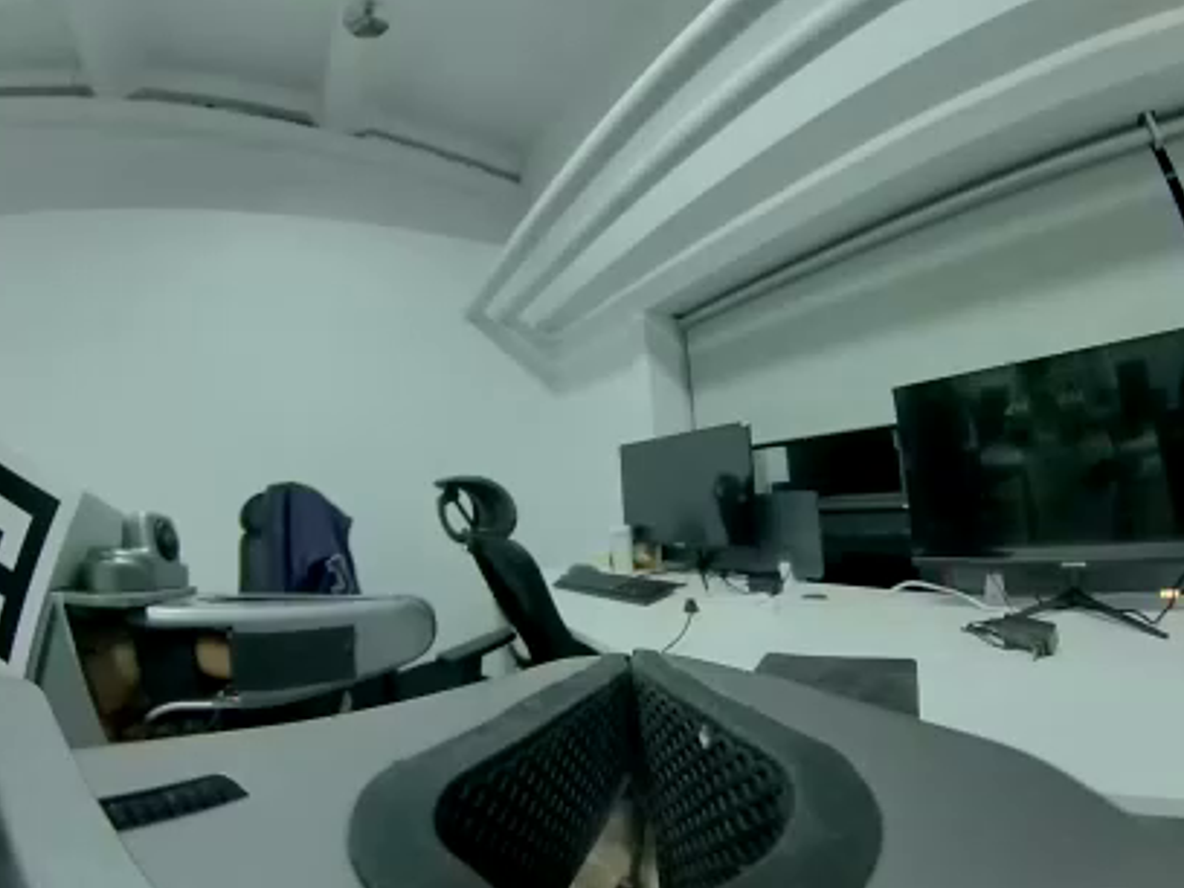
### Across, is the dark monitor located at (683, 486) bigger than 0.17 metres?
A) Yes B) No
A

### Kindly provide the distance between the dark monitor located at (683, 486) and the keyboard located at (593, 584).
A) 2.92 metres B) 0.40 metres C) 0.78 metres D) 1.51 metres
B

